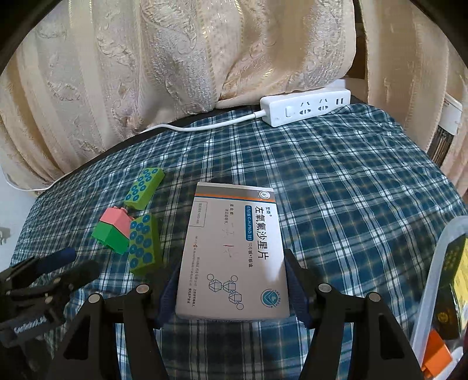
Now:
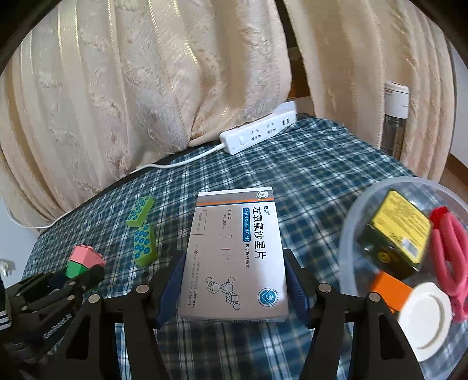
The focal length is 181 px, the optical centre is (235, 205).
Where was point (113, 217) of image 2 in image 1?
[111, 188]
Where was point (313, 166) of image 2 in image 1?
[379, 168]
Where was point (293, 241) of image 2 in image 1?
[361, 280]
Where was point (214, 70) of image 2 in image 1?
[260, 22]
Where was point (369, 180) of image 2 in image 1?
[434, 206]
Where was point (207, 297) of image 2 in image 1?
moved
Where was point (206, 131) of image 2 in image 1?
[241, 92]
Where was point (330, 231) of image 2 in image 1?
[399, 270]
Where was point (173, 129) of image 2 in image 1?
[199, 84]
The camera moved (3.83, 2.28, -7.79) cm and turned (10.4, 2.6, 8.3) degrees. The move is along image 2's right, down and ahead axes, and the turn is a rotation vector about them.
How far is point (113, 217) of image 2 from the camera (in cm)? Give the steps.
Same point in image 1: (111, 188)
Lens distortion: too large to triangulate
Depth ≈ 31.7 cm
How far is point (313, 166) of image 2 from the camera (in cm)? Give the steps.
Same point in image 1: (379, 168)
Lens distortion: too large to triangulate
Depth ≈ 25.7 cm
